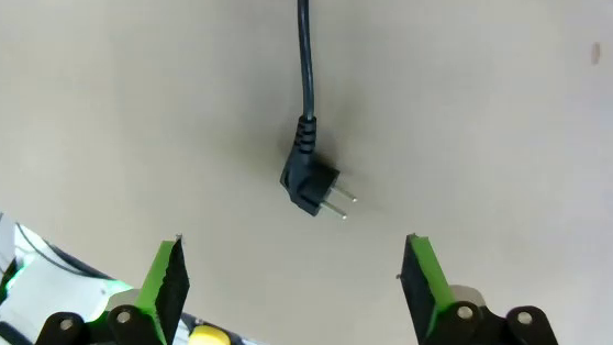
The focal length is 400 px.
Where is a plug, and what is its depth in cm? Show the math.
Location: (309, 179)
Opposite edges: (285, 186), (328, 164)
Span in the image = sqrt((328 - 285)^2 + (186 - 164)^2) = 48 px
Actual span ≈ 3.3 cm
Distance from the camera = focal length * actual span / span in the image = 400 * 3.3 / 48 = 27.5 cm
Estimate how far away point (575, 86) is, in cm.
23.7
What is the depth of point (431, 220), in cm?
28.5
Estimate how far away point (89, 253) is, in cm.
33.9
